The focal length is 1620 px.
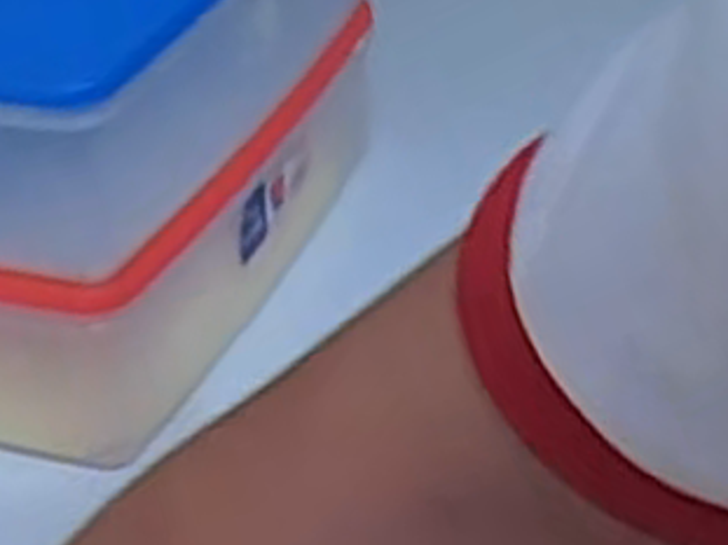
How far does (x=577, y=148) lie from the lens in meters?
0.288

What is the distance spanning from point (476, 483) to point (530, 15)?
1.115 meters

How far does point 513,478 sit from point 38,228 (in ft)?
1.393

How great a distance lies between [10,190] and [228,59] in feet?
0.389

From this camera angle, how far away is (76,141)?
641 mm

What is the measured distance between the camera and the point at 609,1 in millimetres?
1428

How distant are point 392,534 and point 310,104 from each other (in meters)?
0.553

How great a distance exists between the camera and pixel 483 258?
30.0 cm

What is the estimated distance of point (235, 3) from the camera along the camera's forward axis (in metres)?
0.707

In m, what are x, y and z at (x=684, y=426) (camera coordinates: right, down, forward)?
(0.050, 0.024, 0.265)

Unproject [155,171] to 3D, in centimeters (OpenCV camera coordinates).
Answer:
(-9.0, -4.4, 70.0)

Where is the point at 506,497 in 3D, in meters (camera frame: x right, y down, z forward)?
(0.025, 0.040, 0.299)

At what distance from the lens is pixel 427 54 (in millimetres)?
1314

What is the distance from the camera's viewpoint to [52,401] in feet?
2.321

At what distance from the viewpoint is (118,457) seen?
2.388ft

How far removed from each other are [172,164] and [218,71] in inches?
1.83

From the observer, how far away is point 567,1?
1411 mm

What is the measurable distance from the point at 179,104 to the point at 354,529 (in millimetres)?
416
